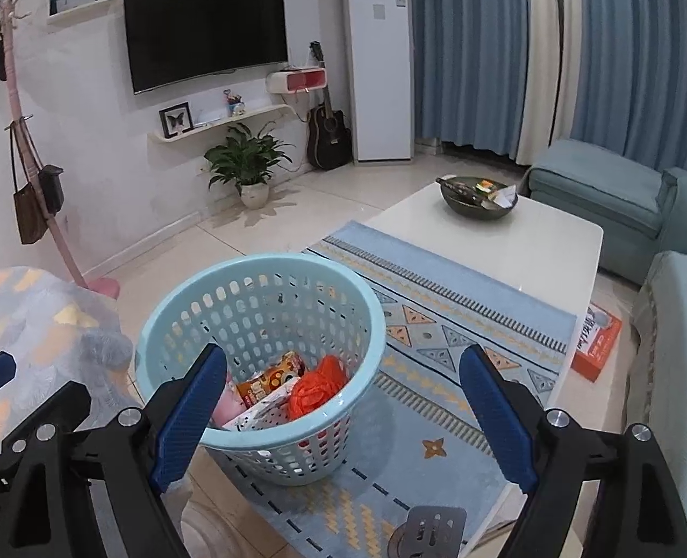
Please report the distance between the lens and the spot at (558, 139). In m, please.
1.75 m
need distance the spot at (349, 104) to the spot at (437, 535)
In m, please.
2.85 m
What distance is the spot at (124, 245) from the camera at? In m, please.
1.63 m
